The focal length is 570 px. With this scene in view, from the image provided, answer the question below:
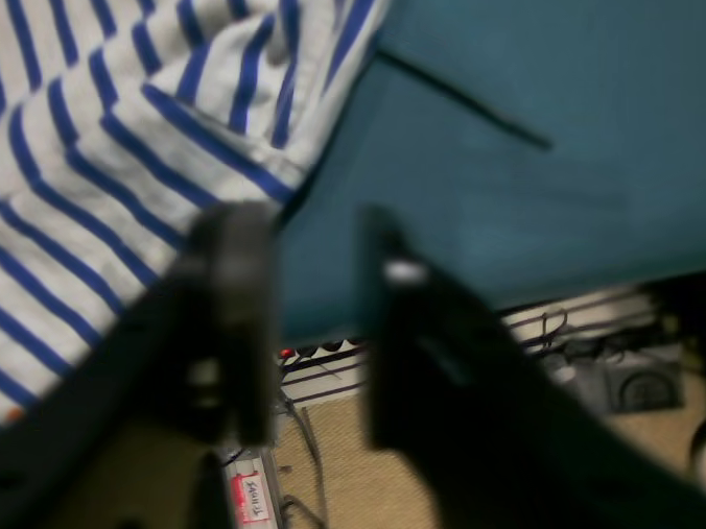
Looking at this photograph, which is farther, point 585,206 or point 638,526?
point 585,206

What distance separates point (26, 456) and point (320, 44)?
166 millimetres

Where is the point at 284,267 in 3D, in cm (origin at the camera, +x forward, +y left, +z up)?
(20.0, 2.4, -0.1)

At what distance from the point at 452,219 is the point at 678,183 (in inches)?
2.65

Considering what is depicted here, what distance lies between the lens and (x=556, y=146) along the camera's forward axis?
0.186 m

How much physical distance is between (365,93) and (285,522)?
89.1 cm

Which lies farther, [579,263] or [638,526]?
[579,263]

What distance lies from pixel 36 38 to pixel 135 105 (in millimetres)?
58

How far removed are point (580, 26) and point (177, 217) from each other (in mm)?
145

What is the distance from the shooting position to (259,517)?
896 mm

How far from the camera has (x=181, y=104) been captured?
0.196 meters

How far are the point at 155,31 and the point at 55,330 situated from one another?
11.5 cm

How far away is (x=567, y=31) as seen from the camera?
0.185 m

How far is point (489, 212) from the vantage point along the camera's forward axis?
189mm

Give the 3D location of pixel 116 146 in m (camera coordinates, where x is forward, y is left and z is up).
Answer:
(0.201, 0.085, 0.042)

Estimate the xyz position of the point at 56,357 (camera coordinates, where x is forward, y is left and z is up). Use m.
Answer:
(0.203, 0.110, -0.034)

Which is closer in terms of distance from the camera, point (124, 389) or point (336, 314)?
point (124, 389)

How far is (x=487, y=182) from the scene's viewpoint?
7.46 inches

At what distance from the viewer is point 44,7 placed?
0.214m

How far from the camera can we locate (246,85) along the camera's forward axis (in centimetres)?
19.4

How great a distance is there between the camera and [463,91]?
190 millimetres
